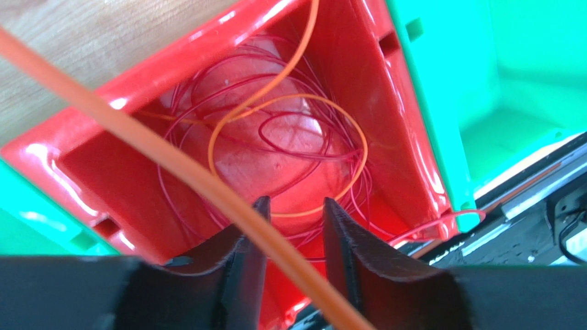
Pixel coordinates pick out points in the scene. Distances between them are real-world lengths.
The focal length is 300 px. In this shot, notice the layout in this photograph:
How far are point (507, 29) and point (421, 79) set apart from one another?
0.145 m

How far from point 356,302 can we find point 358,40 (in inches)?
3.42

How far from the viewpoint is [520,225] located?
30.0 centimetres

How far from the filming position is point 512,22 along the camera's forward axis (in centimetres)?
19.5

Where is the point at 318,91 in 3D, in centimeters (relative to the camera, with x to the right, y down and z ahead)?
(1.3, -4.6, 18.0)

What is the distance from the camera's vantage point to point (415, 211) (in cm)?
16.2

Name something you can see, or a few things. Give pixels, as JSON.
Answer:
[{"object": "orange cable", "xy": [110, 113]}]

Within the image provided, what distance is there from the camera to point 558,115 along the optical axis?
194 mm

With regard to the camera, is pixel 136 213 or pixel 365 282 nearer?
pixel 365 282

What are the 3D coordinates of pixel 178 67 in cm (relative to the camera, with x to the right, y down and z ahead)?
(-3.4, -2.9, 8.4)

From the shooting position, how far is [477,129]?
22.4 centimetres

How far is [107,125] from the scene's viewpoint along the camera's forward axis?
0.085 m

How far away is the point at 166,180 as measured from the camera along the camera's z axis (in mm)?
167

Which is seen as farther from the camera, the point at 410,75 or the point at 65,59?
the point at 65,59

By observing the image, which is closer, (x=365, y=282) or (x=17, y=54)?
(x=365, y=282)

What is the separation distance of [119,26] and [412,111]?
14.0cm

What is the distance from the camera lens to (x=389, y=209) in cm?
20.5

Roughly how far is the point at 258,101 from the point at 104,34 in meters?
0.081
